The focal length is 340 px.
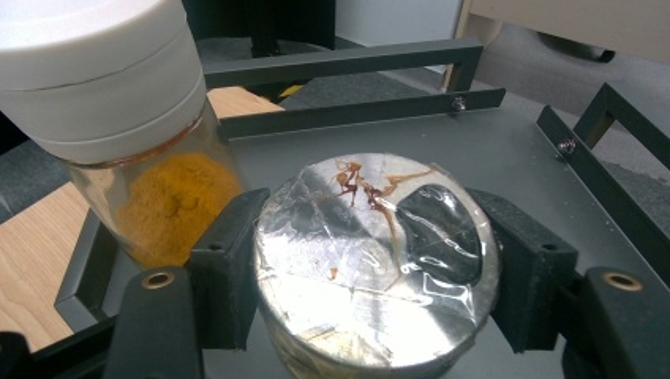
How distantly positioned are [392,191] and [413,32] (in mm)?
1675

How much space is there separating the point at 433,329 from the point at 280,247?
0.035 meters

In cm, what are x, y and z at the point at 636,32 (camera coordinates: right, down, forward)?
(95.9, -50.2, 108.9)

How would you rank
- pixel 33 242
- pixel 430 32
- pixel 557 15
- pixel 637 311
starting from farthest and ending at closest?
pixel 430 32 → pixel 557 15 → pixel 33 242 → pixel 637 311

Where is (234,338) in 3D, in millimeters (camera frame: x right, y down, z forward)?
(-21, 32, 73)

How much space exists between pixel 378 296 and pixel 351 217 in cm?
1.8

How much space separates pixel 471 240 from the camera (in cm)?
7.4

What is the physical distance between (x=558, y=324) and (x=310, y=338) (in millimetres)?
51

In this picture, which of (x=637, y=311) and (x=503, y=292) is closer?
(x=637, y=311)

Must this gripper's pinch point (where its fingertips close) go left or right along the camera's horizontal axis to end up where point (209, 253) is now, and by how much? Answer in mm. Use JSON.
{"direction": "left", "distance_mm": 34}

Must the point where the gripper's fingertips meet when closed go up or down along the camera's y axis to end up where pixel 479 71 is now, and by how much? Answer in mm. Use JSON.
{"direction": "up", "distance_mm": 598}

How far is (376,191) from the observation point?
0.256 ft

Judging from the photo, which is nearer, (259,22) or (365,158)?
(365,158)

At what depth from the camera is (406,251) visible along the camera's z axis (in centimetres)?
7.1

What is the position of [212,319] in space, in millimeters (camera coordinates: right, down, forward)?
(-26, 27, 72)

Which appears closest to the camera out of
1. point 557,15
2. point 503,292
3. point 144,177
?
point 503,292

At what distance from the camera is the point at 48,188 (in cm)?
117.8

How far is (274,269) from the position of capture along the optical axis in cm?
7.2

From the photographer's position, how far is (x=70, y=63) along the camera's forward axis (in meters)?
0.071

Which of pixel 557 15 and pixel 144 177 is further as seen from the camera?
pixel 557 15

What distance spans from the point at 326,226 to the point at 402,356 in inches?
1.16

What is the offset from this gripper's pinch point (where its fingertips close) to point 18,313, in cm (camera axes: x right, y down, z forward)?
(-28.4, 10.1, 18.6)

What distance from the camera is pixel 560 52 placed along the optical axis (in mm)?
1780

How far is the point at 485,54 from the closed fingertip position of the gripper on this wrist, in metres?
2.011

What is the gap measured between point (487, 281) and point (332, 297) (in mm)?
32

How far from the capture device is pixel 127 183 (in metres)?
0.102

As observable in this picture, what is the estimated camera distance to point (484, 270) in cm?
7.1
